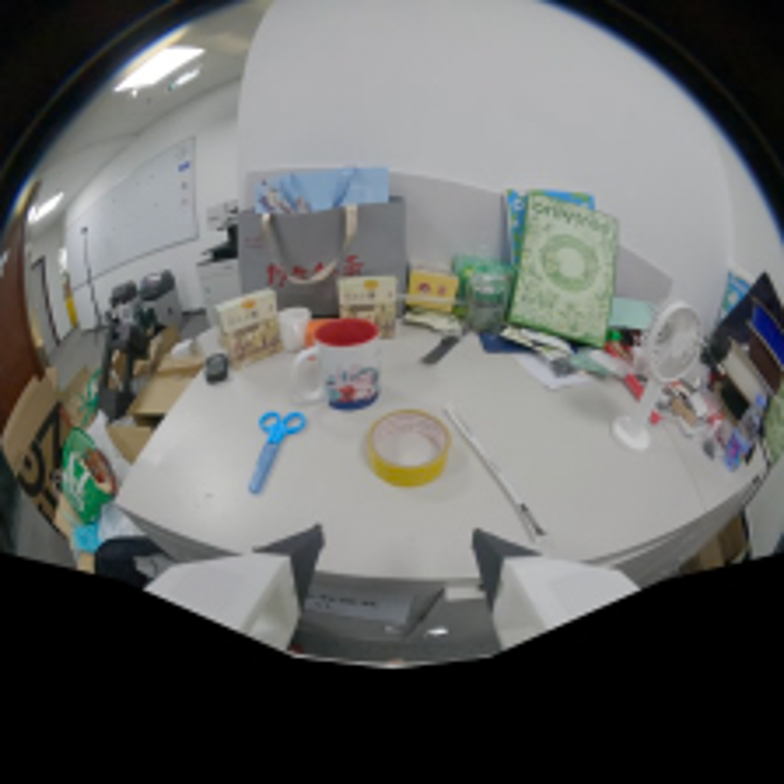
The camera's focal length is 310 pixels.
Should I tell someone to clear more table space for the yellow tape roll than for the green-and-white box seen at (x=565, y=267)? no
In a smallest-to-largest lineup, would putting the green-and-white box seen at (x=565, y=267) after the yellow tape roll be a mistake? no
